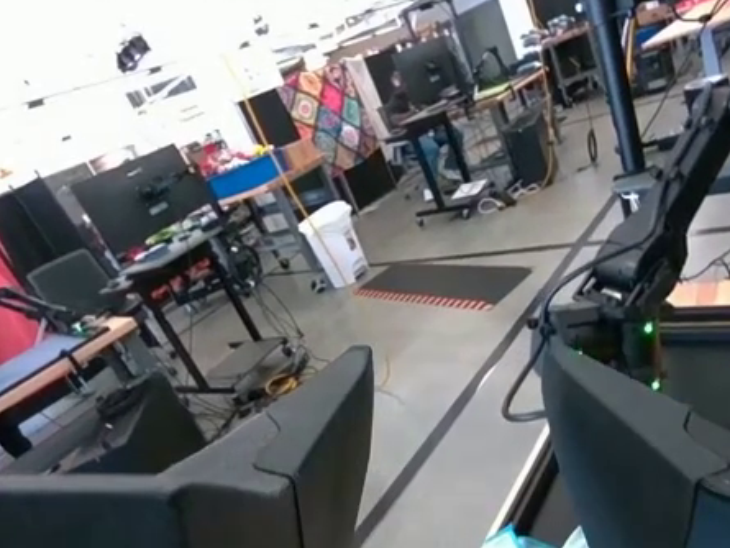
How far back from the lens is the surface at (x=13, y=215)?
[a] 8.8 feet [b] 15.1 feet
b
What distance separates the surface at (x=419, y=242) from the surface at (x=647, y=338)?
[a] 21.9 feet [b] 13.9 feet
b
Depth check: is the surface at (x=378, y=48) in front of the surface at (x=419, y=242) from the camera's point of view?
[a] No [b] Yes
a
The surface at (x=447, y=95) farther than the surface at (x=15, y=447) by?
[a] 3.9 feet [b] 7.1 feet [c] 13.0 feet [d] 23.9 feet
a
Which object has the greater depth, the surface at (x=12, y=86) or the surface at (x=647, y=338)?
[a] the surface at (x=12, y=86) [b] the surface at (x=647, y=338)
a
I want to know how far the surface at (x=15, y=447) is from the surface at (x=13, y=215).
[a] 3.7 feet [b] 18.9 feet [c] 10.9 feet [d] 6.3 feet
d
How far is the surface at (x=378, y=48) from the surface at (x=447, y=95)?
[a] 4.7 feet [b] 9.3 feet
a
